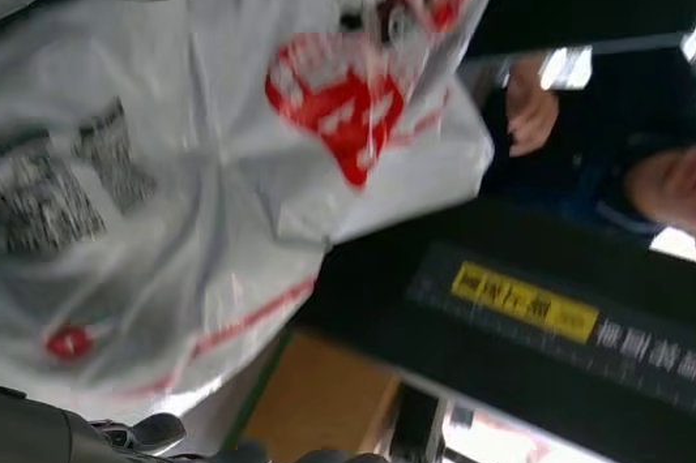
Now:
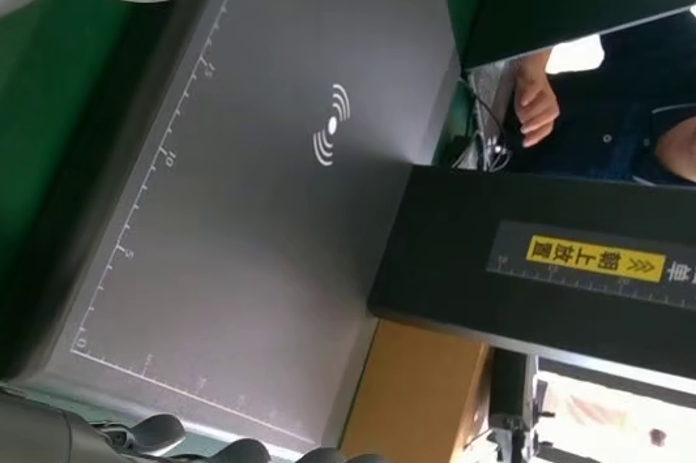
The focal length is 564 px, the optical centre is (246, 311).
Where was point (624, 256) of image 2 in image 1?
[555, 306]
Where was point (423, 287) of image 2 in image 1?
[336, 303]
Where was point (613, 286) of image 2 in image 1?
[536, 337]
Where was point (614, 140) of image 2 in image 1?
[582, 164]
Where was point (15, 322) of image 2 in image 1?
out of view
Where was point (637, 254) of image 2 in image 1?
[570, 306]
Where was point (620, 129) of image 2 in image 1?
[590, 154]
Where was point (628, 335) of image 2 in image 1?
[543, 396]
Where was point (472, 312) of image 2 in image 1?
[383, 340]
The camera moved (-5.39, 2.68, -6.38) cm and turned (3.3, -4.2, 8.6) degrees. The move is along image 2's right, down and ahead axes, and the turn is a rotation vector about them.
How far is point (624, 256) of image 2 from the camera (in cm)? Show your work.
Match in image 1: (555, 306)
Lens distortion: small
With the camera's turn undone = (555, 306) rotated by (-3.3, 4.2, -8.6) degrees = (609, 288)
Parallax in y = 288 - 256 = 32 px
Pixels from centre = 288 - 311 = -23 px
Depth = (focal length · move down - pixels from centre · move ahead) / parallax = (564 · 2.68 - (-23) · (-6.38)) / 32 = (1511.52 - 146.74) / 32 = 1364.78 / 32 = 42.6 cm
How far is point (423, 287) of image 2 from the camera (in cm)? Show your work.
Match in image 1: (336, 303)
Lens distortion: small
With the camera's turn undone = (336, 303) rotated by (-3.3, 4.2, -8.6) degrees = (379, 319)
Parallax in x = 379 - 423 = -44 px
Pixels from centre = 379 - 246 = 133 px
Depth = (focal length · move right - pixels from centre · move ahead) / parallax = (564 · (-5.39) - 133 · (-6.38)) / (-44) = (-3039.96 - (-848.54)) / (-44) = -2191.42 / (-44) = 49.8 cm
